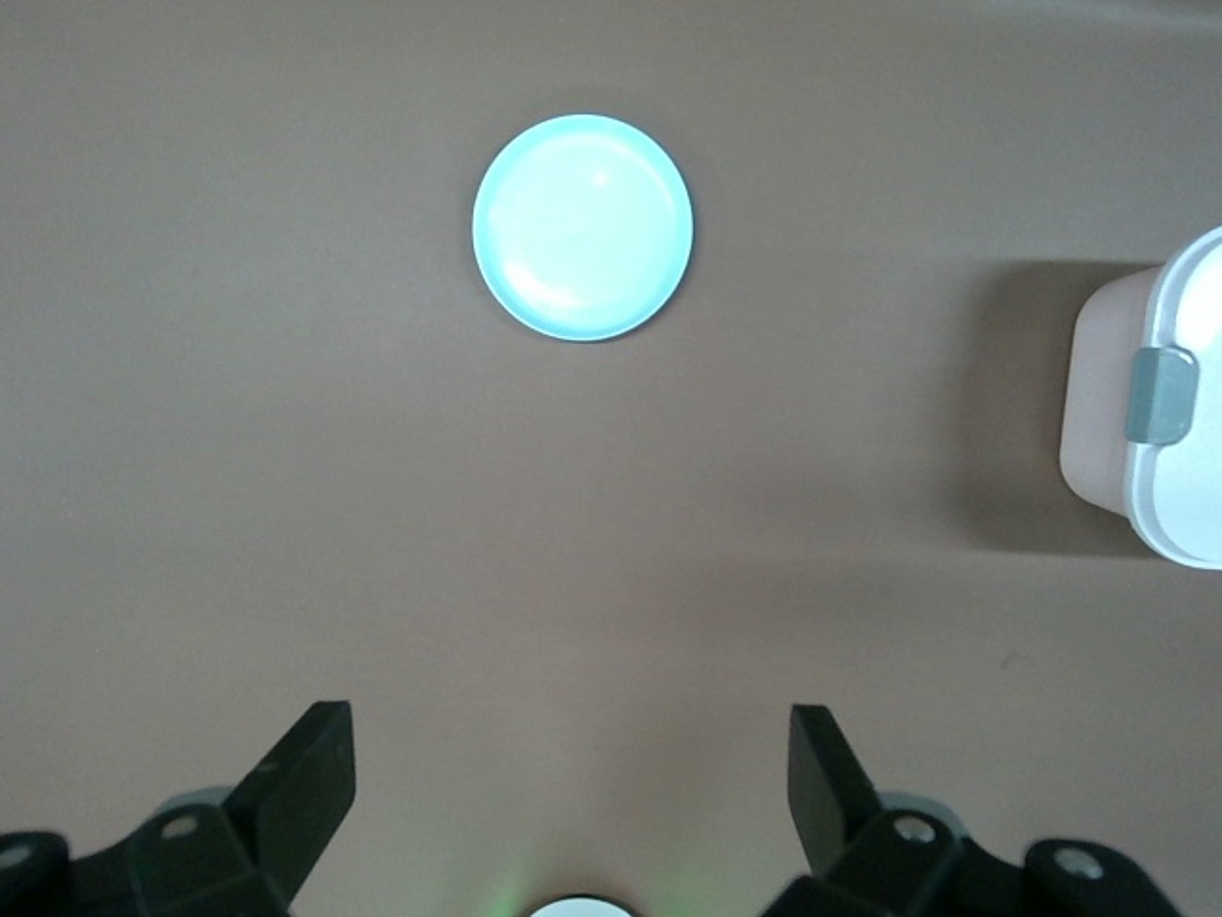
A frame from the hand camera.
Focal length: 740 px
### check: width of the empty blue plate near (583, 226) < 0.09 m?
No

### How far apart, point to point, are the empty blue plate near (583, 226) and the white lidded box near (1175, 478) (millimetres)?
The white lidded box near (1175, 478) lies at a distance from the empty blue plate near (583, 226) of about 481 mm.

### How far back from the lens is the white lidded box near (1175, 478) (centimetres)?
Looking through the camera, the white lidded box near (1175, 478) is about 50.2 cm away.

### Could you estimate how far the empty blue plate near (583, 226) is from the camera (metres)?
The empty blue plate near (583, 226) appears at a camera distance of 0.632 m.

